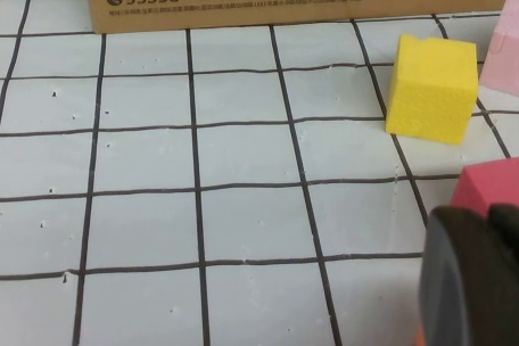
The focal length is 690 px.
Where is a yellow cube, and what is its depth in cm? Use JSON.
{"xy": [434, 87], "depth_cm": 32.6}
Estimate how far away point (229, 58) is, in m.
0.398
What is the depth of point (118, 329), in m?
0.271
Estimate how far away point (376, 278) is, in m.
0.288
